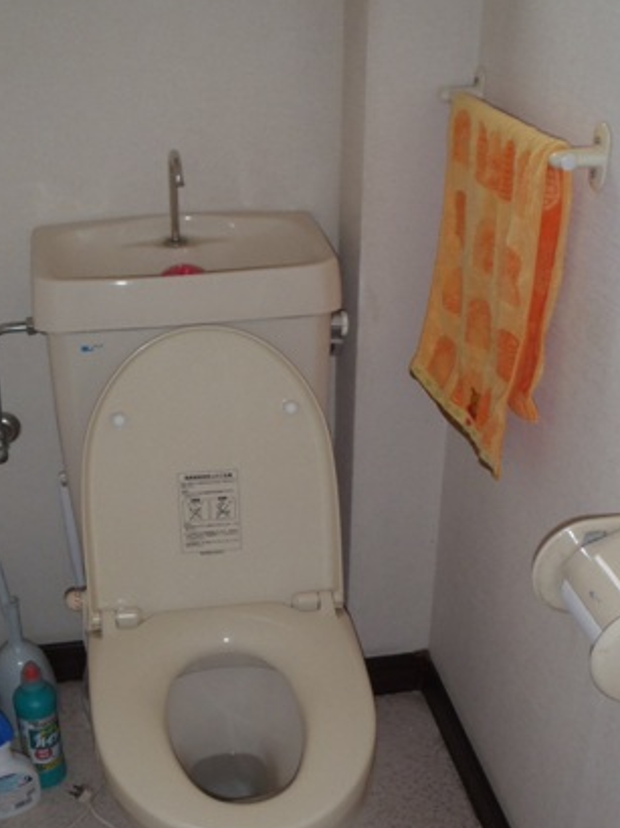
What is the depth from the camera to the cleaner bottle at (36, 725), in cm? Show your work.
Opposite edges: (30, 661), (47, 789)
Physical size across the line of sight: about 21.9 cm
Apparent size = sqrt((47 - 30)^2 + (789 - 661)^2) = 129 px
Focal length: about 1040 px
Distance from the camera = focal length * physical size / apparent size = 1040 * 21.9 / 129 = 176.6 cm
